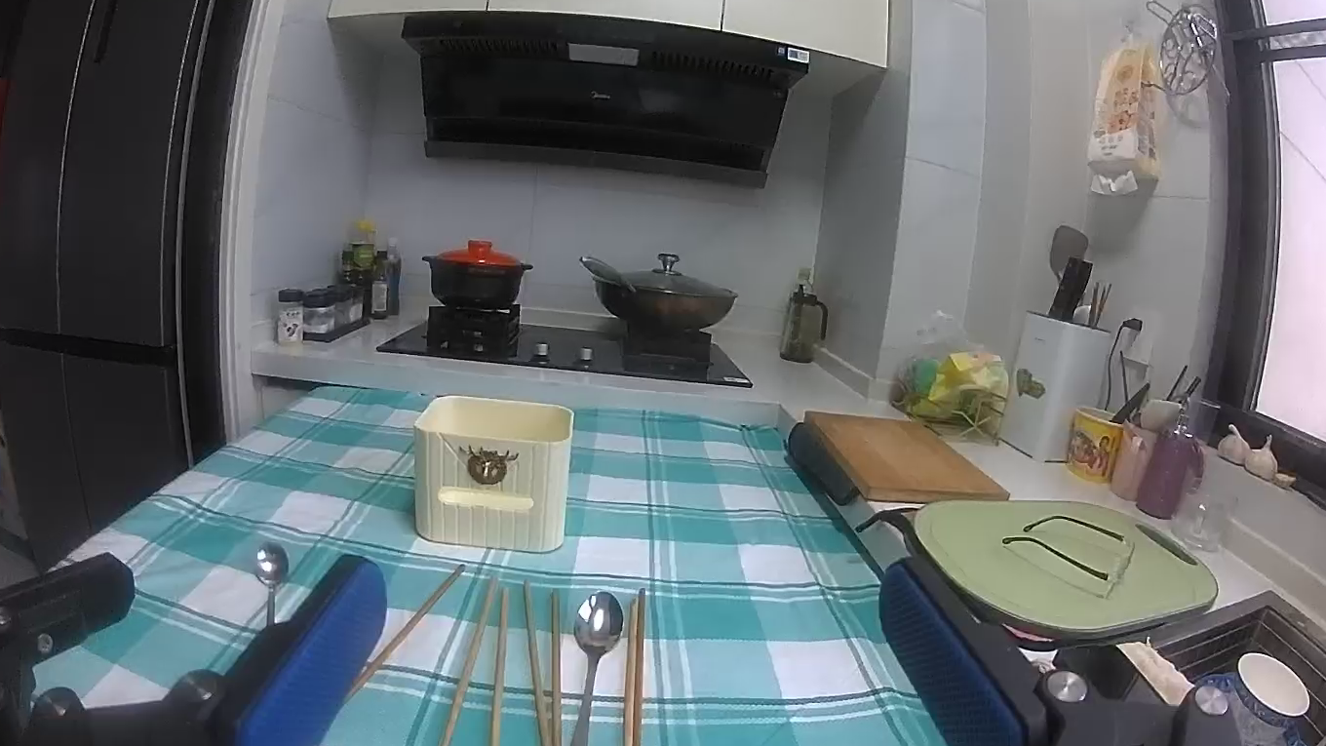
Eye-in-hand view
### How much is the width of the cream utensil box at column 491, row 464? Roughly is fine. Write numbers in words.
Fifteen centimetres

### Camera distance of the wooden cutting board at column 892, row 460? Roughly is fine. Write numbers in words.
Seventy-three centimetres

